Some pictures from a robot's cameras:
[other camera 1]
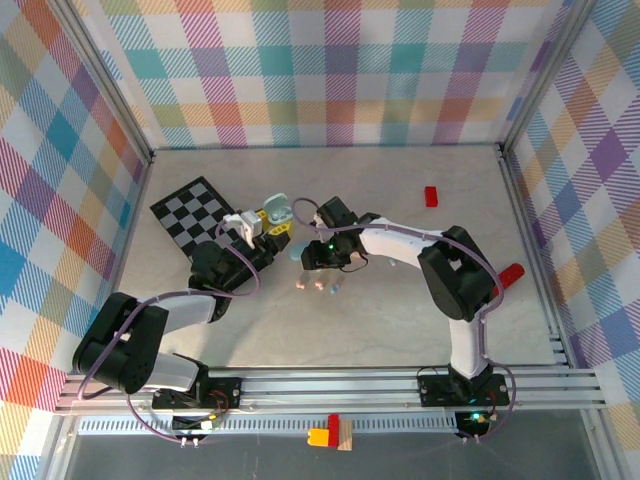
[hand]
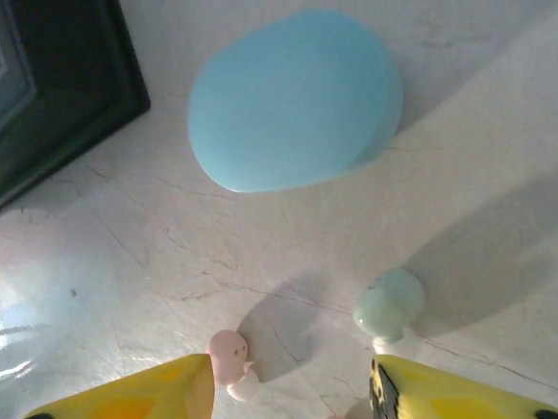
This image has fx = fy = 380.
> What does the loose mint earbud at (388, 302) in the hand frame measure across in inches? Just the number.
0.6
